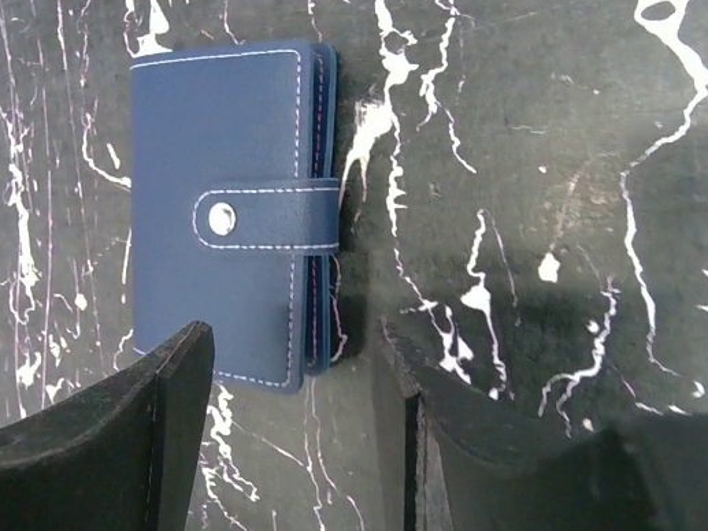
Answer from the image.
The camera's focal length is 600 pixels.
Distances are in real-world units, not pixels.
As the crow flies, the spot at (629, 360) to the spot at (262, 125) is 0.12 metres.
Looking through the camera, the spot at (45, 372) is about 0.26 metres away.
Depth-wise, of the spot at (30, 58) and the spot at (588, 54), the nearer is the spot at (588, 54).
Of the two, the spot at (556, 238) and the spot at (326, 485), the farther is the spot at (326, 485).
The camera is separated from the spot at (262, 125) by 0.17 metres.
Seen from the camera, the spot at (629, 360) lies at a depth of 0.15 metres.
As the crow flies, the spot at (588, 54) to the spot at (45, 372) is 0.25 metres.
